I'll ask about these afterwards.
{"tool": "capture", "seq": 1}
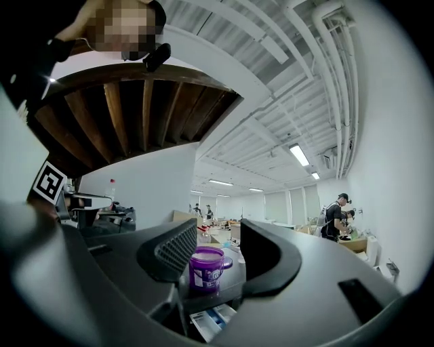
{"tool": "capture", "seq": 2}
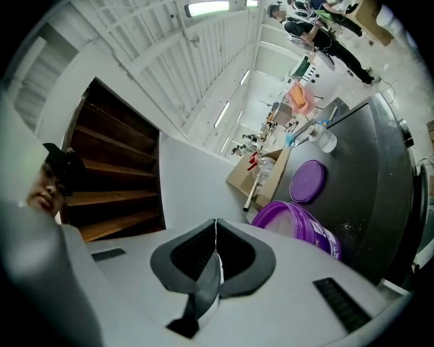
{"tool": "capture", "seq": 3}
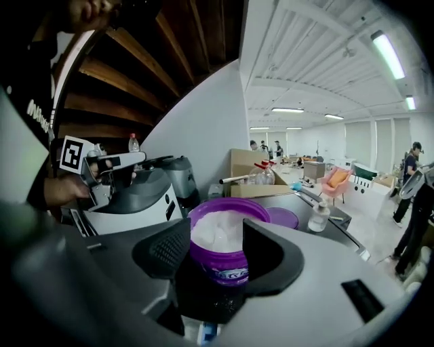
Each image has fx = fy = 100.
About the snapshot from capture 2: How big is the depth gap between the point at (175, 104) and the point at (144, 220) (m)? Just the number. 0.7
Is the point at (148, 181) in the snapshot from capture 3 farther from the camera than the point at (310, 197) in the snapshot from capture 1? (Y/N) N
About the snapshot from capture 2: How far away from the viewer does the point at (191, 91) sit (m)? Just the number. 1.9
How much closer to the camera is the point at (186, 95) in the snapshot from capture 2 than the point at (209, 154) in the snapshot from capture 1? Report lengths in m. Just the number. 0.9
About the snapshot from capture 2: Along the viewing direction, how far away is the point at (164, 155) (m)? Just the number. 1.6
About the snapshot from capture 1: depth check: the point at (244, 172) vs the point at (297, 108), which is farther point at (244, 172)
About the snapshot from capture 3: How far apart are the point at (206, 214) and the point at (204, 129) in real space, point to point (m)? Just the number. 1.3
